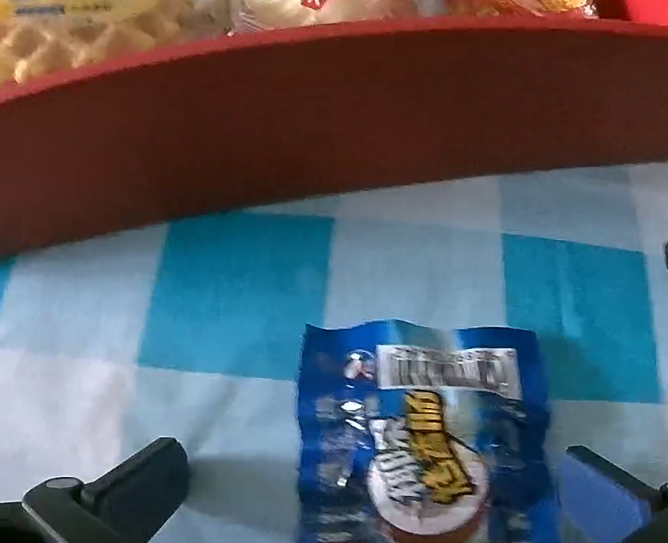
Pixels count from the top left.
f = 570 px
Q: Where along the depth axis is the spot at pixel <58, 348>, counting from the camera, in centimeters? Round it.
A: approximately 16 centimeters
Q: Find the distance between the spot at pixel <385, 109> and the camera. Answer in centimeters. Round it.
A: approximately 16 centimeters
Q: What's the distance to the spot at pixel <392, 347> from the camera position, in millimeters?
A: approximately 153 millimeters
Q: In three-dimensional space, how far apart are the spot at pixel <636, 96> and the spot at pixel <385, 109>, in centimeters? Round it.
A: approximately 9 centimeters
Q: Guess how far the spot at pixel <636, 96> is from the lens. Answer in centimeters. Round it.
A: approximately 17 centimeters
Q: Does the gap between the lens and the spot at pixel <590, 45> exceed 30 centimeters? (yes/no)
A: no
